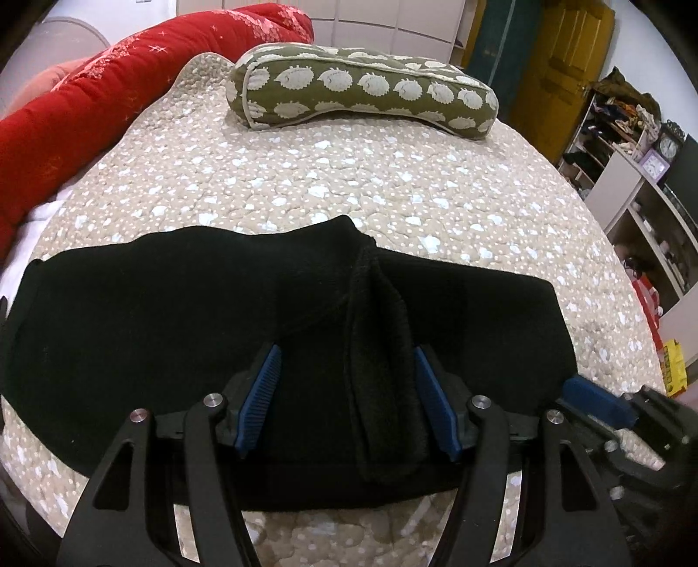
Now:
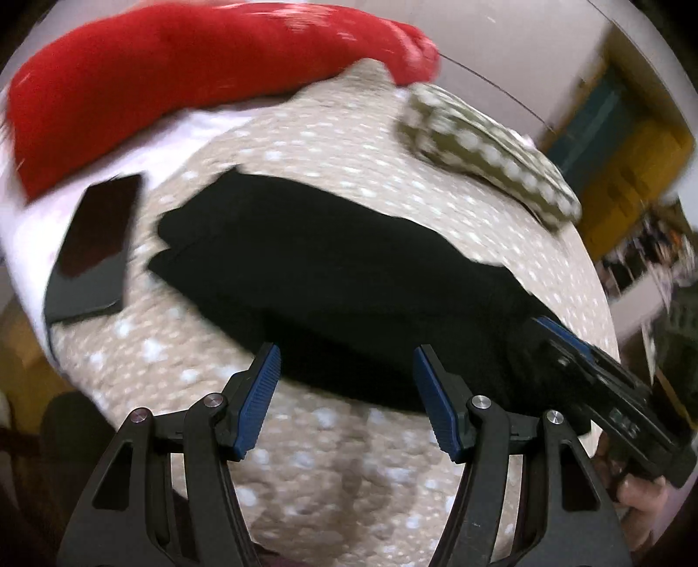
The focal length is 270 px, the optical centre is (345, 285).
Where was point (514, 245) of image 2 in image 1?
[401, 173]
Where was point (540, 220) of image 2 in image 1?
[449, 129]
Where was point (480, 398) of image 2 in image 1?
on the gripper
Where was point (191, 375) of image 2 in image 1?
[40, 470]
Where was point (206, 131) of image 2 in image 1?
[44, 224]
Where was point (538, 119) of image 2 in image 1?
[442, 41]
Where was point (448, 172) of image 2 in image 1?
[296, 126]
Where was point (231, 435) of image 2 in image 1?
on the gripper
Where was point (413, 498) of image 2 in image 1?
out of view
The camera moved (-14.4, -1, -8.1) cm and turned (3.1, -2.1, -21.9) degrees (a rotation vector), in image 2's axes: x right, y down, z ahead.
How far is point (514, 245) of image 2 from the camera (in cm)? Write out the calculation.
In image 1: (401, 173)
Lens distortion: too large to triangulate
Depth ≈ 33.5 cm
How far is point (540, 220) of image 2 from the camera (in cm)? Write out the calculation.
In image 1: (449, 129)
Lens distortion: too large to triangulate
Depth ≈ 42.7 cm
